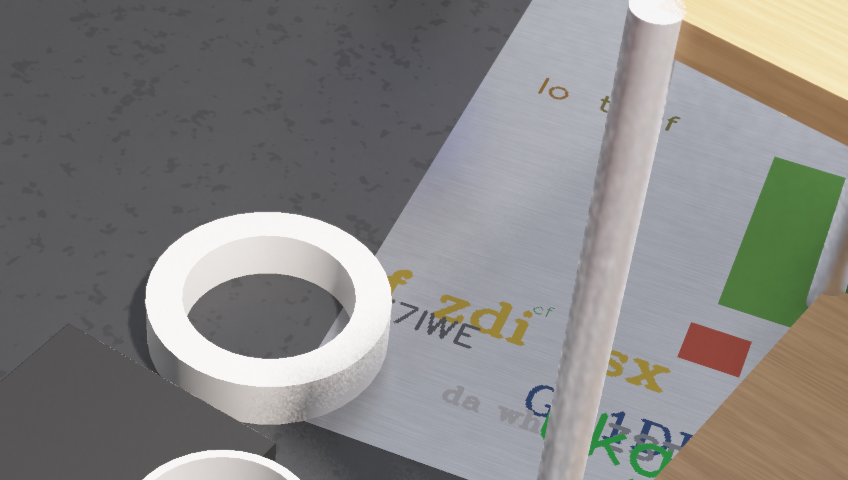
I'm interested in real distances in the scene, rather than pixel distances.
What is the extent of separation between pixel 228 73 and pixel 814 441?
363mm

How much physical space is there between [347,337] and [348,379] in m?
0.02

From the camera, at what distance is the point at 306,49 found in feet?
3.08

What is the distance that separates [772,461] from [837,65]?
0.31 meters

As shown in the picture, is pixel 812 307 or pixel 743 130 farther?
pixel 743 130

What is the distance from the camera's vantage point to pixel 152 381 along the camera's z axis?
0.69 m

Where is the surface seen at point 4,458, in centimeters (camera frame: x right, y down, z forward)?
(-15.6, 8.1, 65.2)

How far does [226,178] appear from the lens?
85.8cm

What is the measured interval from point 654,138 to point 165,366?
318mm

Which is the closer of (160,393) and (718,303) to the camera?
(160,393)

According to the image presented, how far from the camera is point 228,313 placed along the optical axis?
792 mm

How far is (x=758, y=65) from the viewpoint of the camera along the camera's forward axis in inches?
18.25

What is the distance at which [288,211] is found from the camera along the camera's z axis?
2.769ft

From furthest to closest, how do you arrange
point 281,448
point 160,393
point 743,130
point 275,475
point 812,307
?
point 743,130, point 812,307, point 281,448, point 160,393, point 275,475

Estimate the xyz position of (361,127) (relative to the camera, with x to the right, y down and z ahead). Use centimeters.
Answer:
(-3.2, -5.7, 89.4)

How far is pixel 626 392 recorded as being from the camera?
77.5 centimetres

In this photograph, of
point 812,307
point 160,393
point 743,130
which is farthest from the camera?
point 743,130

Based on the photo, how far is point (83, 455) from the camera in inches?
25.83

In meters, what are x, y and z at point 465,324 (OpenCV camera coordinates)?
(0.019, 0.038, 0.798)

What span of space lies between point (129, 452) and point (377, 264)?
0.17m

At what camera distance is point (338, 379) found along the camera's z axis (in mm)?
742

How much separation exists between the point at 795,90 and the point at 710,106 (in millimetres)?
473

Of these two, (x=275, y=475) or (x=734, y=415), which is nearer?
(x=275, y=475)
